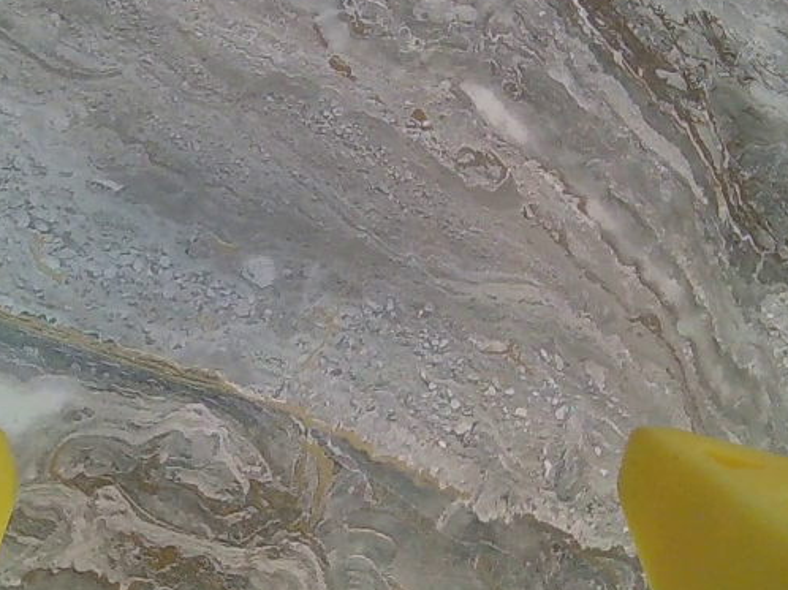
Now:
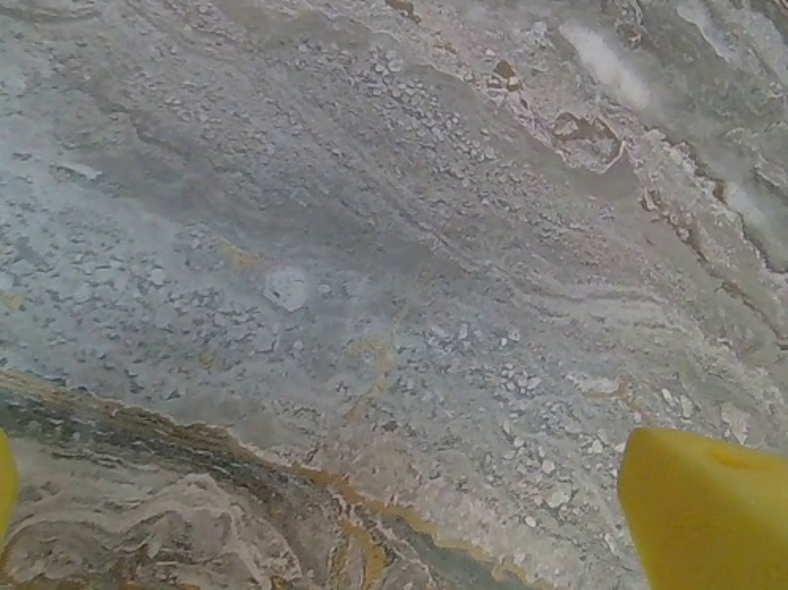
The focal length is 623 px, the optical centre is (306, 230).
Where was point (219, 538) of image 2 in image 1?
[211, 450]
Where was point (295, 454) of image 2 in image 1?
[266, 391]
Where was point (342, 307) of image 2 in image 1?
[300, 285]
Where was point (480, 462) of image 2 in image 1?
[404, 400]
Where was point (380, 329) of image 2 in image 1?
[328, 302]
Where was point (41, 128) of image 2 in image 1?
[80, 154]
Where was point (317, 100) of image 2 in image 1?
[280, 136]
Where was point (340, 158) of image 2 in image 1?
[298, 178]
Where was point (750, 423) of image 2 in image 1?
[607, 375]
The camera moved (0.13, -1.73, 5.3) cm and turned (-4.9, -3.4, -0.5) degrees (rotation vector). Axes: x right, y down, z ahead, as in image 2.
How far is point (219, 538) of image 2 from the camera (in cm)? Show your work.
In image 1: (211, 450)
Lens distortion: small
Corrected for the turn = (211, 450) rotated by (4.9, 3.4, 0.5) degrees = (249, 390)
Disparity in y = 390 - 538 = -148 px
Pixels from centre = 390 - 230 = 160 px
Depth = (focal length · move down - pixels from centre · move ahead) / disparity = (623 · (-1.73) - 160 · 5.3) / (-148) = (-1077.79 - 848) / (-148) = -1925.79 / (-148) = 13.0 cm
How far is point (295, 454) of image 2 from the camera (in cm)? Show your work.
In image 1: (266, 391)
Lens distortion: small
Corrected for the turn = (266, 391) rotated by (4.9, 3.4, 0.5) degrees = (302, 335)
Disparity in y = 335 - 454 = -119 px
Pixels from centre = 335 - 230 = 105 px
Depth = (focal length · move down - pixels from centre · move ahead) / disparity = (623 · (-1.73) - 105 · 5.3) / (-119) = (-1077.79 - 556.5) / (-119) = -1634.29 / (-119) = 13.7 cm
